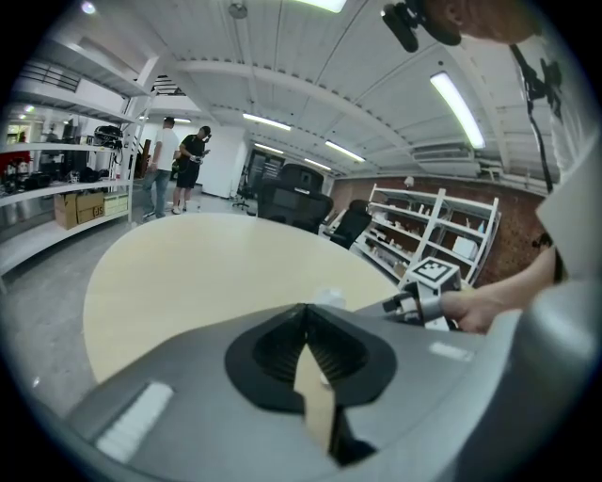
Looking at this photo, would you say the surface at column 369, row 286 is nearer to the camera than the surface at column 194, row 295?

Nope

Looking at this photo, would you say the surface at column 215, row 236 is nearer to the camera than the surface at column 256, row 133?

Yep

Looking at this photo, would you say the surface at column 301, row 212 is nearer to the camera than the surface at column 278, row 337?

Nope

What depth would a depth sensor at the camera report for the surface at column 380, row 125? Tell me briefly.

Approximately 165 centimeters.

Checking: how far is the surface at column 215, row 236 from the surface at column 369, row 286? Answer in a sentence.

They're about 46 centimeters apart.

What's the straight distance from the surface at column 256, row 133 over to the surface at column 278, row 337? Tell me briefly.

477 centimeters

